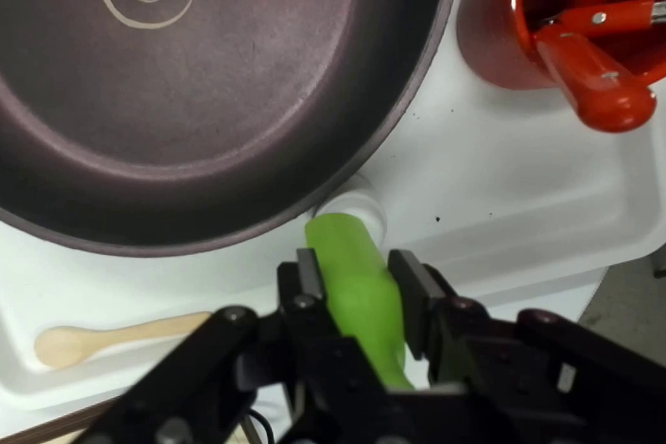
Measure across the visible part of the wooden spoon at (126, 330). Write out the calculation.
True size: about 12.6 cm
Edge pixels: (35, 352), (207, 312)
Size in pixels = sqrt((207 - 35)^2 + (352 - 312)^2) = 177 px
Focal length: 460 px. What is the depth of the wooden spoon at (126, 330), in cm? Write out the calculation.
Distance = focal length * true size / size in pixels = 460 * 12.6 / 177 = 32.7 cm
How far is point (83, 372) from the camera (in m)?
0.317
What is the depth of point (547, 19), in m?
0.226
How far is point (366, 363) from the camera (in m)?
0.097
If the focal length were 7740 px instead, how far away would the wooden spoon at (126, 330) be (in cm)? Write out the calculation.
Distance = focal length * true size / size in pixels = 7740 * 12.6 / 177 = 551.0 cm
